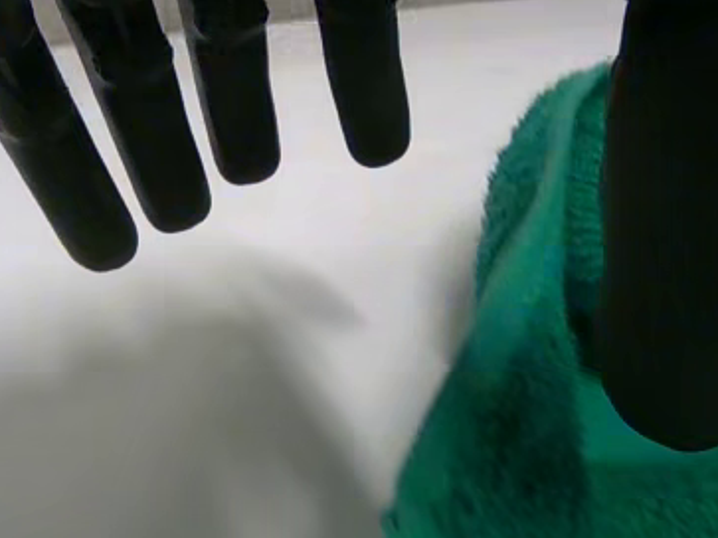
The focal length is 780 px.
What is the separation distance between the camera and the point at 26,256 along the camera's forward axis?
0.25 m

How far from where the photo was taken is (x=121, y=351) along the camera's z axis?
0.673ft

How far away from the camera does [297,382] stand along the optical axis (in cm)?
19.5

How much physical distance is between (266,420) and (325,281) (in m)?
0.07

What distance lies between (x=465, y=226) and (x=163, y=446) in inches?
5.47

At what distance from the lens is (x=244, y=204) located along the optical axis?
0.29 metres

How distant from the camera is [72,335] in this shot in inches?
8.32

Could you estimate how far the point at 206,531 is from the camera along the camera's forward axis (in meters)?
0.15

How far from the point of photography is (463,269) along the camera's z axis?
24.6 cm

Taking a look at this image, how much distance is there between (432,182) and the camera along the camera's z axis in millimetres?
305

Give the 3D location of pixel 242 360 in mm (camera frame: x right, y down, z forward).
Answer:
(-31, 24, 202)

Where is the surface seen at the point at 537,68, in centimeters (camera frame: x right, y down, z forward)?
(10.1, -11.3, 45.2)

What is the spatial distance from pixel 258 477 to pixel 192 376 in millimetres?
40

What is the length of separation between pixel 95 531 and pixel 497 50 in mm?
420

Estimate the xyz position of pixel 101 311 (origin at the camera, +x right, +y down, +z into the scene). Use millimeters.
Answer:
(-74, 12, 222)

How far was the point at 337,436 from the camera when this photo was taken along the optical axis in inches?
7.03

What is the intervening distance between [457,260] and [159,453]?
0.12 metres
